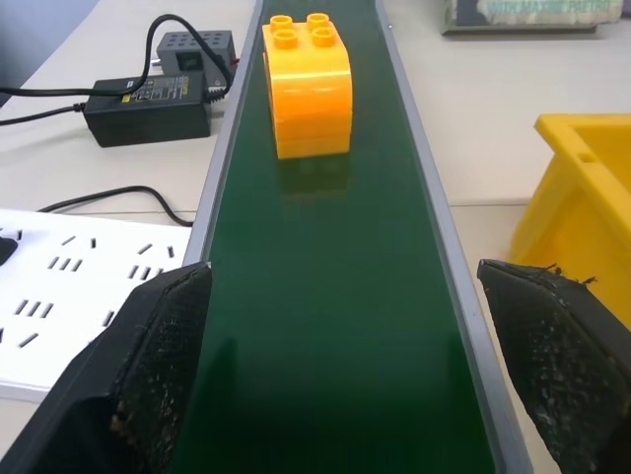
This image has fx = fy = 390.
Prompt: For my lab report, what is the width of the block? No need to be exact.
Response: The span of the block from edge to edge is 0.03 m.

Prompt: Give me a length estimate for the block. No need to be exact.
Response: The overall length of the block works out to 0.06 m.

